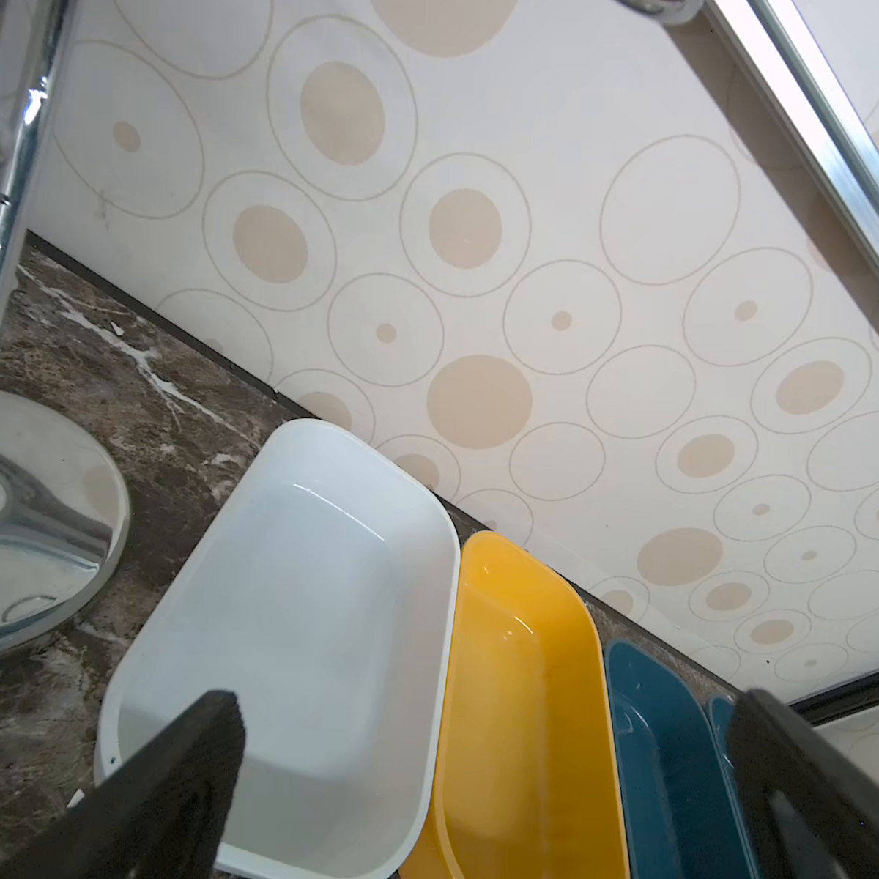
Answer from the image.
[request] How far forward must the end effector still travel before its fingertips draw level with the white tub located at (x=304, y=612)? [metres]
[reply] 0.193 m
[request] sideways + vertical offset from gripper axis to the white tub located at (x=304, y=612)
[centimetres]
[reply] 12.4 cm left, then 16.7 cm down
